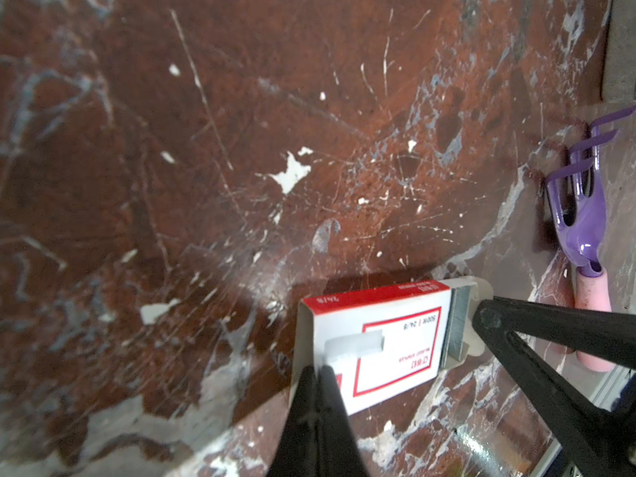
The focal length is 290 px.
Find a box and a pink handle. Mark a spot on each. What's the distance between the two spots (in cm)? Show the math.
Box: at (378, 334), depth ≈ 10.3 cm
Pink handle: at (592, 288), depth ≈ 21.7 cm
Difference in the image plane ≈ 18.6 cm
Depth difference = 21.7 − 10.3 = 11.4 cm
Distance = √(difference in the image plane² + depth difference²) = √(18.6² + 11.4²) = 21.8 cm
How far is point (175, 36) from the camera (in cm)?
6.6
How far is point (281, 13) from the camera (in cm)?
7.8
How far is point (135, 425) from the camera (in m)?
0.08
